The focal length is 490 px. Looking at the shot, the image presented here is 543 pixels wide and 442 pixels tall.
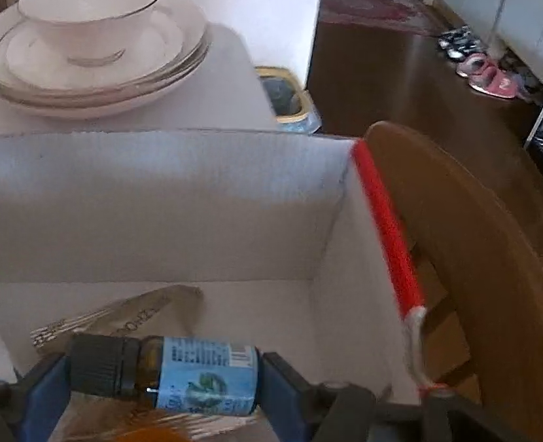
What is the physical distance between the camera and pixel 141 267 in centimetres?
26.0

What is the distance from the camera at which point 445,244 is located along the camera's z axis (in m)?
0.35

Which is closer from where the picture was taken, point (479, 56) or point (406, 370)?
point (406, 370)

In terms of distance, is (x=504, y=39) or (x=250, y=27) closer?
(x=250, y=27)

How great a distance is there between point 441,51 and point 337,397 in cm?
247.9

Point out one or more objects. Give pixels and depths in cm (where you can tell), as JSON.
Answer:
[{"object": "small brown bottle", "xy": [177, 374], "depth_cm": 12.8}, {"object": "bowl", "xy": [89, 14]}]

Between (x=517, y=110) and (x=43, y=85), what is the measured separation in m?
2.18

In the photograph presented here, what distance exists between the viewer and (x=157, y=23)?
39.6 centimetres

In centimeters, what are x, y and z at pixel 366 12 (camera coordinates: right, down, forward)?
(53.8, -108.5, 238.5)

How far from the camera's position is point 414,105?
74.00 inches

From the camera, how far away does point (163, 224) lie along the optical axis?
0.778ft

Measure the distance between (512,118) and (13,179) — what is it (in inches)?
86.00

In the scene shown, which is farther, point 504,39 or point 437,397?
point 504,39

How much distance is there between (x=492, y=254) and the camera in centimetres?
31.0

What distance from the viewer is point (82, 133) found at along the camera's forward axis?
0.630ft

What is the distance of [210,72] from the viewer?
1.412 feet

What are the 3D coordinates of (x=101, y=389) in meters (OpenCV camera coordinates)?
(-0.045, 0.046, 0.121)

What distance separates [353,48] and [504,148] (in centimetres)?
80.2
